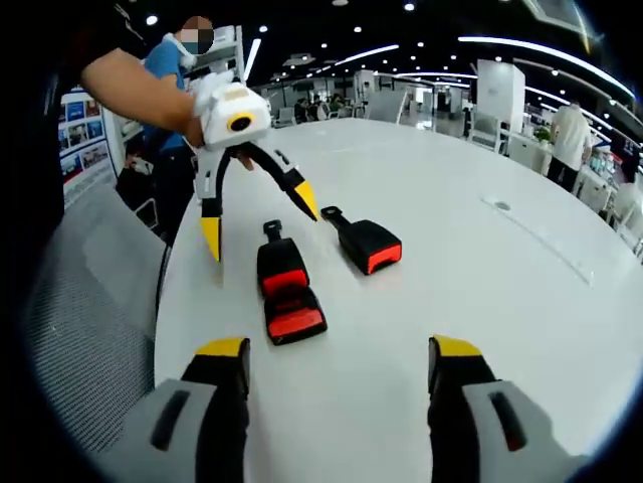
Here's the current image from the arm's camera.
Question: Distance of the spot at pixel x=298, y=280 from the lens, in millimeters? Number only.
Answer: 204

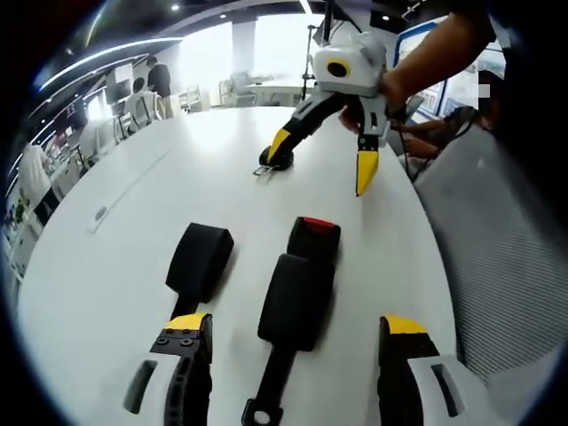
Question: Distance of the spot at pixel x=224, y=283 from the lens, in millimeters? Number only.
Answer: 163

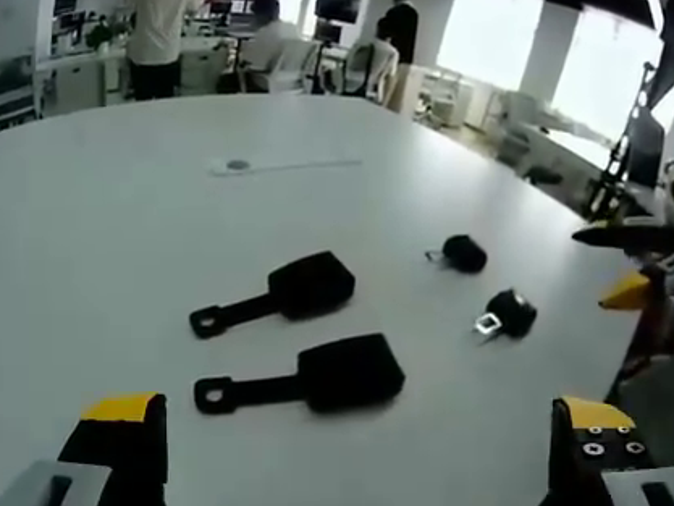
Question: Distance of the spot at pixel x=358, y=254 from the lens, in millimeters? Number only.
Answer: 399

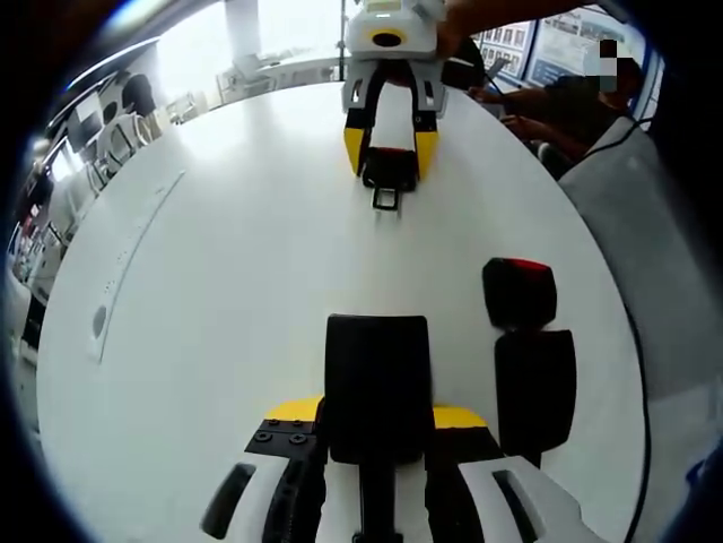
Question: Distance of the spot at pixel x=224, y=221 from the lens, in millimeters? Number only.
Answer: 211

